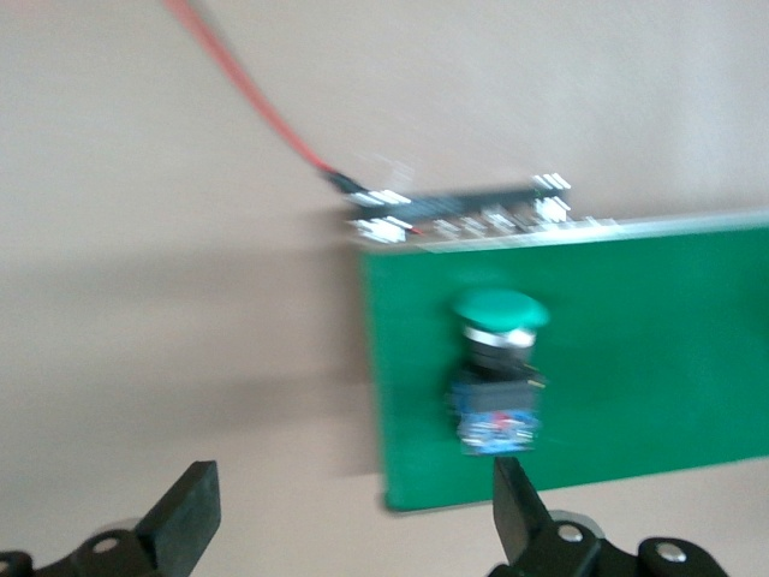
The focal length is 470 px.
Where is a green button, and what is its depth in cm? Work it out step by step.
Pixel: (489, 309)
Opposite edges: (454, 310), (546, 310)
Span in pixels = 546 - 454 = 92 px
Real span ≈ 4.7 cm
Distance from the camera = focal length × real span / span in pixels = 470 × 4.7 / 92 = 24.0 cm
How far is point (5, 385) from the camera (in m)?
0.289
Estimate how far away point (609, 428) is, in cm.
26.5
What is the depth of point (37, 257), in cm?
27.3
